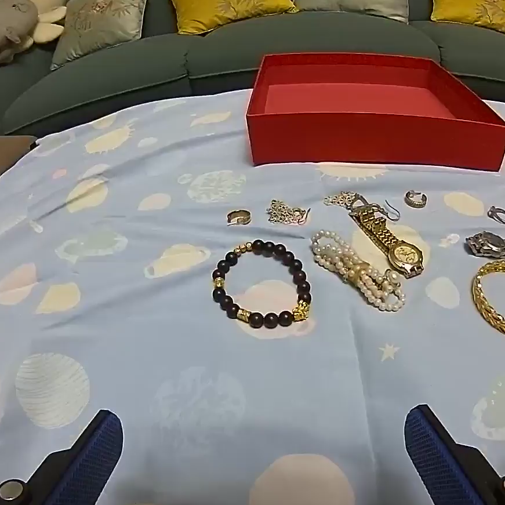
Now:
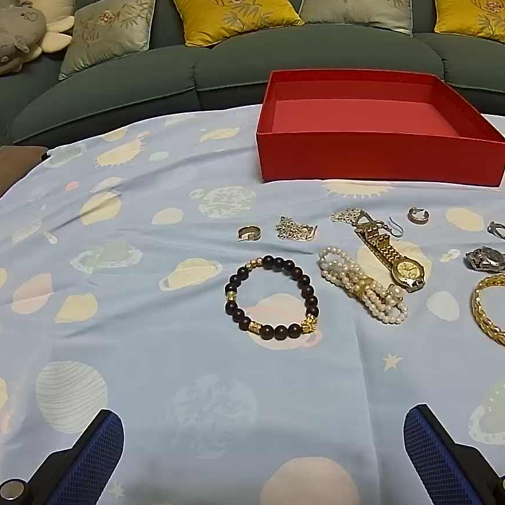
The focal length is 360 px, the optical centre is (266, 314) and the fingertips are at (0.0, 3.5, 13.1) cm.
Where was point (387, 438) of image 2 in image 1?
[385, 434]
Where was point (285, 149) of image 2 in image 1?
[277, 131]
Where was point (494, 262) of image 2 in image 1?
[495, 248]
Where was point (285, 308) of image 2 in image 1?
[276, 295]
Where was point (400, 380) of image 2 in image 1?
[398, 372]
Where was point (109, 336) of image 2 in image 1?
[91, 327]
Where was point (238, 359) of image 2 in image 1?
[225, 350]
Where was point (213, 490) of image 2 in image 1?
[198, 490]
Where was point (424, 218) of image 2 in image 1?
[421, 201]
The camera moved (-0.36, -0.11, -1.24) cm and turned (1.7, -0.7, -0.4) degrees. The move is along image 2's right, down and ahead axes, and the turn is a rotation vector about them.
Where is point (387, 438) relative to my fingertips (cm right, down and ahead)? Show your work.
Match in image 1: (385, 434)
Lens distortion: too large to triangulate
Depth by eye: about 16.7 cm
Right of the camera: about 6.1 cm
Down from the camera: about 6.2 cm
From the fingertips = (right, down, depth) - fingertips = (6.1, 6.2, 16.7) - (0.0, 3.5, 13.1) = (6.1, 2.7, 3.6) cm
If I closed now, would that point be between the fingertips? no
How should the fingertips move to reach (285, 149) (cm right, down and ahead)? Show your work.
Match in image 1: (277, 131)
Lens distortion: too large to triangulate
Depth by eye: about 28.8 cm
Right of the camera: about 1.6 cm
Down from the camera: about -14.3 cm
From the fingertips = (right, down, depth) - fingertips = (1.6, -14.3, 28.8) - (0.0, 3.5, 13.1) = (1.6, -17.8, 15.7) cm
If I closed now, would that point be between the fingertips? no
